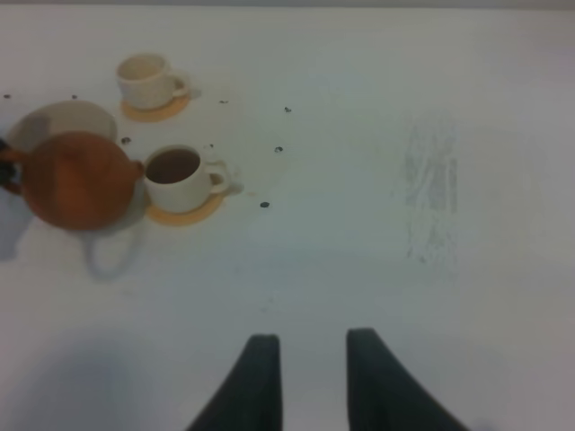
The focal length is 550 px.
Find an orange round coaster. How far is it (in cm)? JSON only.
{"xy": [171, 109], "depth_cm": 57.8}
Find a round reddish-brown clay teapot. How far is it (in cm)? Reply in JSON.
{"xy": [76, 184], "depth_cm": 40.3}
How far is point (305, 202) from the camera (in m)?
0.48
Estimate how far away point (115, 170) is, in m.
0.42
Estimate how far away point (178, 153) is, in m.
0.48
